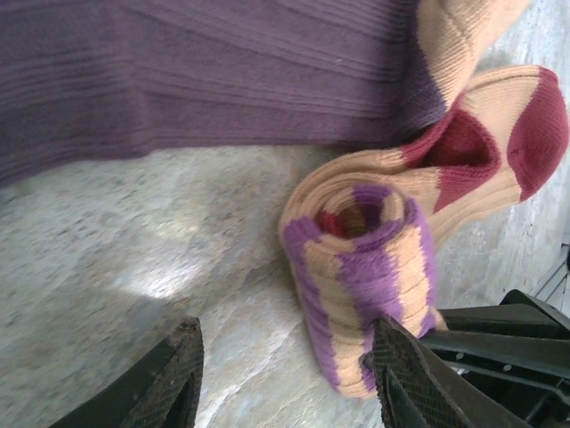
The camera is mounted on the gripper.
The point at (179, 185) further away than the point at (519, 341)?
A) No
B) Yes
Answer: A
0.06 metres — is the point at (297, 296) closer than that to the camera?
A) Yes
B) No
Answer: B
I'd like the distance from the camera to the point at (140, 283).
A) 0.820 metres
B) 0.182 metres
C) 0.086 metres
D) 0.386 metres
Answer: C
